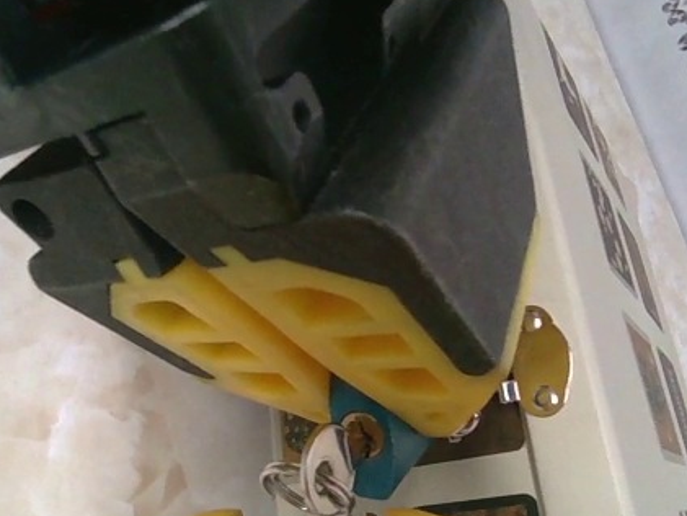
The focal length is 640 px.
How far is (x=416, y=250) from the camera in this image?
0.202 feet

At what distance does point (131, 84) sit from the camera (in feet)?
0.173

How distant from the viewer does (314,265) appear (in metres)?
0.067

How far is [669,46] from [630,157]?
12.6 cm

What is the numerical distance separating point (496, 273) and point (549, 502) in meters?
0.059

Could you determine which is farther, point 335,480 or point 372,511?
point 372,511

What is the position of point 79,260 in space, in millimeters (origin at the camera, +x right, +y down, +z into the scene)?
(-33, 0, 79)

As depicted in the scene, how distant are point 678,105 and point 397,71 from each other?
54.7 centimetres

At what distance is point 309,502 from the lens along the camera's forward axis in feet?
0.325

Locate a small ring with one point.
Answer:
(283,479)

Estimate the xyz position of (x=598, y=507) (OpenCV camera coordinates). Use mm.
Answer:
(46, 45, 116)

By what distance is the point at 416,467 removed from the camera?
13.1 centimetres

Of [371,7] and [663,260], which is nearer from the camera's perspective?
[371,7]

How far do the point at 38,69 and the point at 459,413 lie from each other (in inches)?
2.86

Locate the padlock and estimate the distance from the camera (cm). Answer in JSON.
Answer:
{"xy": [377, 451], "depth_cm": 10.5}

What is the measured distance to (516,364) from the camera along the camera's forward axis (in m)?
0.128

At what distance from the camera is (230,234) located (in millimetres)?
64

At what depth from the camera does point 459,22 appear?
90mm

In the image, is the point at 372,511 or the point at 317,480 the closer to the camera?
the point at 317,480
